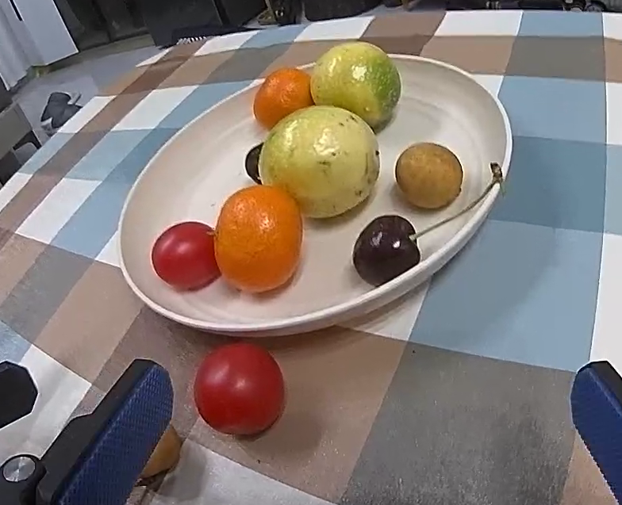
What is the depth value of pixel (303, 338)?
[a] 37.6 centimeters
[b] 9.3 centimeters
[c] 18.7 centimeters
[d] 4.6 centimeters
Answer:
c
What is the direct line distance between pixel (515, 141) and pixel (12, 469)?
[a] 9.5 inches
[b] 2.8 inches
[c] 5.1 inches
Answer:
a
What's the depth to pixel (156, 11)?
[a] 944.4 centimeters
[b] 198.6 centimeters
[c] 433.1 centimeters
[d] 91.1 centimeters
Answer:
b
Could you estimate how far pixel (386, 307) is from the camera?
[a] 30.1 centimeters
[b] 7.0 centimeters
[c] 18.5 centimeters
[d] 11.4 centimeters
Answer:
c
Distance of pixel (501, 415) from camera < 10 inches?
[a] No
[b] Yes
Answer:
b
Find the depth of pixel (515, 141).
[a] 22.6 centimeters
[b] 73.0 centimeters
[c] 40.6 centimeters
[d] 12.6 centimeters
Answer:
a
